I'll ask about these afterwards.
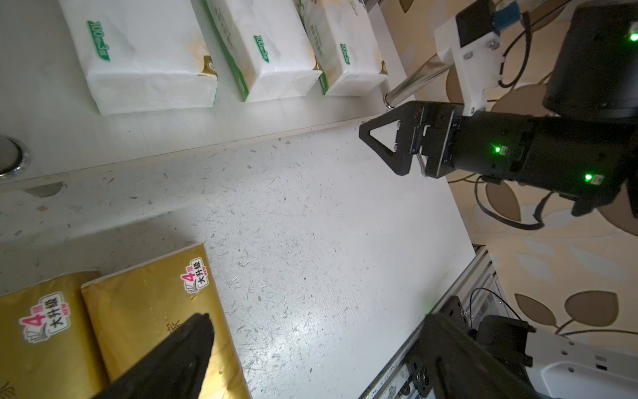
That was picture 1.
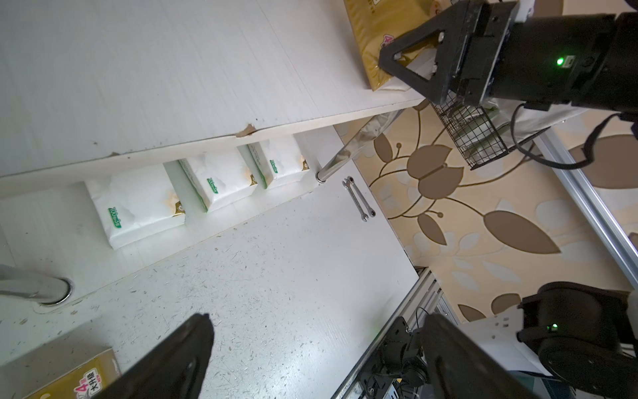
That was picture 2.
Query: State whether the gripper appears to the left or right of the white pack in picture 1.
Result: right
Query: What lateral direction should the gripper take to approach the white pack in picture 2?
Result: left
